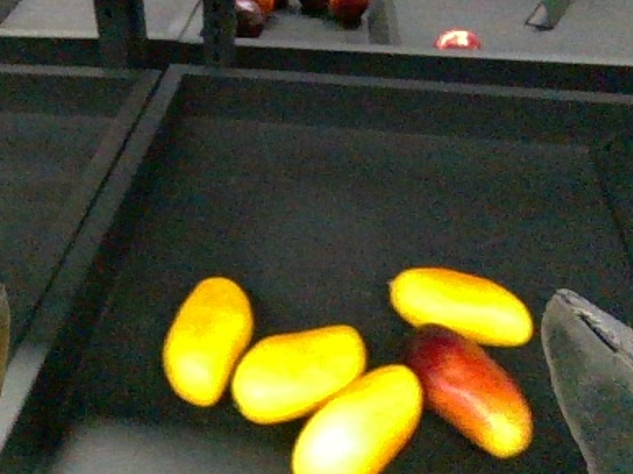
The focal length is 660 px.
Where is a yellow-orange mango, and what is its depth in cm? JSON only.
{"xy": [471, 304], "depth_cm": 57.5}
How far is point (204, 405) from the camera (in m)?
0.548
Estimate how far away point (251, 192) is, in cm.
80.6
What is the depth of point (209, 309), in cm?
58.5
